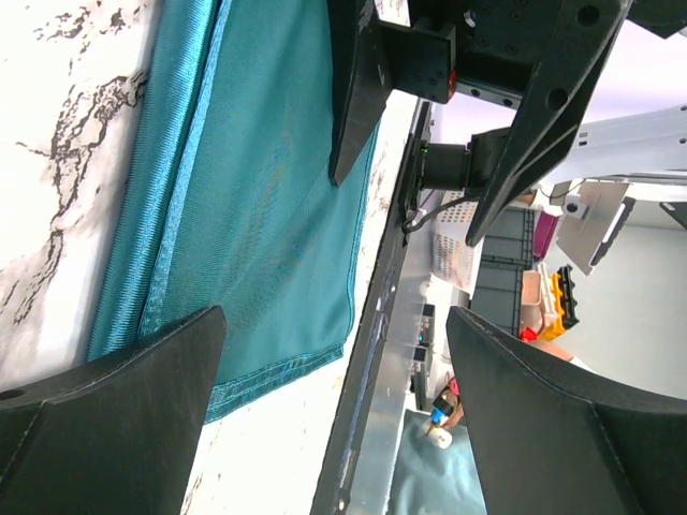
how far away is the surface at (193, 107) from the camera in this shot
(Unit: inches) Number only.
4.8
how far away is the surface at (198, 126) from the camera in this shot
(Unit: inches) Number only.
4.9
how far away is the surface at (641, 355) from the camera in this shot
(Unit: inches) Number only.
99.4
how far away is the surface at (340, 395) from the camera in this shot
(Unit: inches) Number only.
14.8
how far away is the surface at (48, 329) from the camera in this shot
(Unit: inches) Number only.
3.7
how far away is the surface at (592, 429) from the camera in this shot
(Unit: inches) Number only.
2.4
